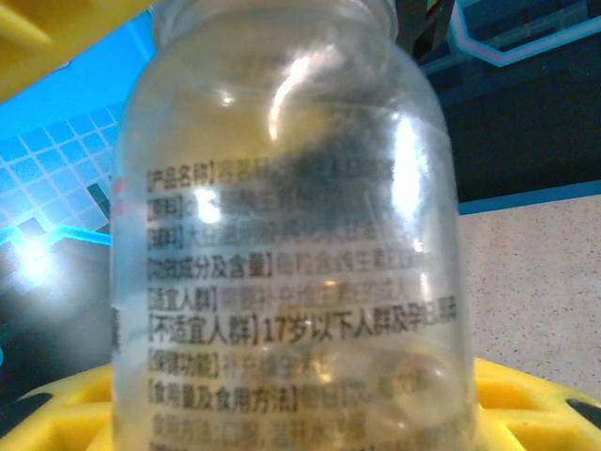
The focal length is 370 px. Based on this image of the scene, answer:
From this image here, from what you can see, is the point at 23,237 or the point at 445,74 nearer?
the point at 23,237

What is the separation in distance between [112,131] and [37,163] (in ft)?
0.450

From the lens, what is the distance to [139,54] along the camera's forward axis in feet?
2.282

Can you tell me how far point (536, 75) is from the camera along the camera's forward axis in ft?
1.682

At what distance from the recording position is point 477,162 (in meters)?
0.611

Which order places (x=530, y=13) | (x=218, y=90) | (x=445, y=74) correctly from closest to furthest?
(x=218, y=90) → (x=530, y=13) → (x=445, y=74)

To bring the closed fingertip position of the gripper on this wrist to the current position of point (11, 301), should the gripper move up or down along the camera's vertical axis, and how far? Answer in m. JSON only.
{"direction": "down", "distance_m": 0.069}

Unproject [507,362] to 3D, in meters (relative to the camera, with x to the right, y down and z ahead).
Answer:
(0.192, 0.127, 0.335)

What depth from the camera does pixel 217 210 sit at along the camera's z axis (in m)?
0.048

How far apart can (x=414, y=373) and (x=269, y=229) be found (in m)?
0.027

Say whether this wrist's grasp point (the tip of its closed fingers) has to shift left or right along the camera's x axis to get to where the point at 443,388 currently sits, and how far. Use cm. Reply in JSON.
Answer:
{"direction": "right", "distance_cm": 1.8}

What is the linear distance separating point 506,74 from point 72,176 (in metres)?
0.679

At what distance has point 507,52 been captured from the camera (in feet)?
1.689

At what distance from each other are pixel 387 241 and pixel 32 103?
664 millimetres

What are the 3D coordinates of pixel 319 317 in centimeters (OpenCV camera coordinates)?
(0.2, 1.2, 4.6)

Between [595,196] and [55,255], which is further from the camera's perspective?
[55,255]

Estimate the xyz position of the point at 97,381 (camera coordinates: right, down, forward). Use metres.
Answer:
(-0.035, 0.027, 0.063)

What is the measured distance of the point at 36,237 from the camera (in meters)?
0.524

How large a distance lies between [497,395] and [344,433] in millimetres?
33

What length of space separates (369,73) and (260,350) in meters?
0.042

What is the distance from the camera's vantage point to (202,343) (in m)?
0.046

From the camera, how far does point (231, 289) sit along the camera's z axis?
0.046m

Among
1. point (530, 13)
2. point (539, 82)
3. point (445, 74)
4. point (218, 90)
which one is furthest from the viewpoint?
point (445, 74)

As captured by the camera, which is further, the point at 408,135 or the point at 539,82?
the point at 539,82

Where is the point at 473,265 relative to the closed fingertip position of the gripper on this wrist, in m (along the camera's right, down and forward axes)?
(0.227, 0.019, 0.385)

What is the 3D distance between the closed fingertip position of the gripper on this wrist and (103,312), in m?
0.593

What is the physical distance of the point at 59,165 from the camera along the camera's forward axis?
561mm
